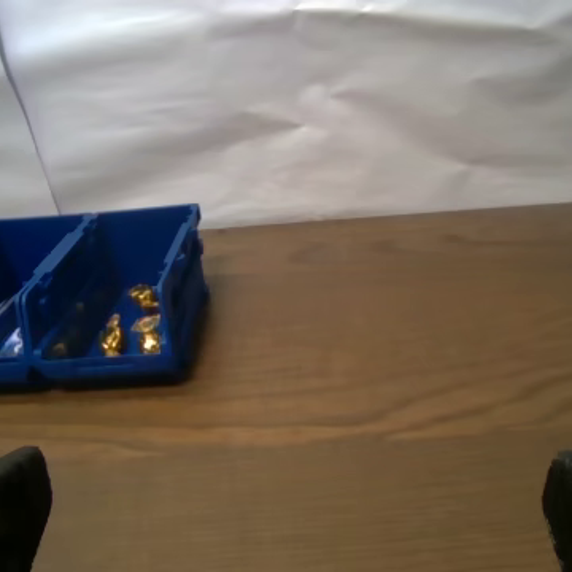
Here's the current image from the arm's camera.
How far to the side of the end effector does the tray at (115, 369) lie (centimetres)?
Left by 13.4 centimeters.

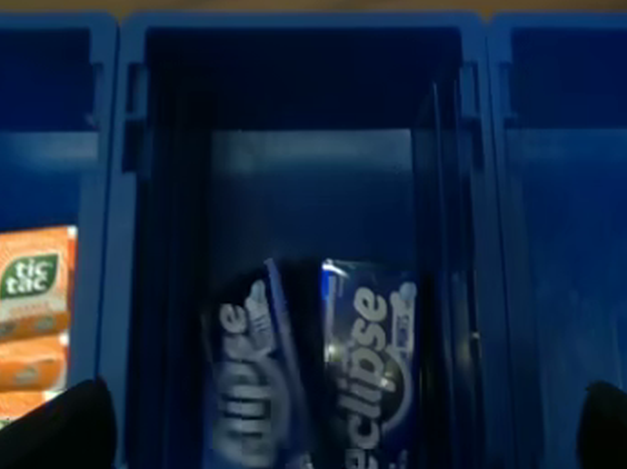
How far to the side of the end effector does the dark blue gum packs at (368, 348) lie (centimetres)?
Right by 0.3 centimeters.

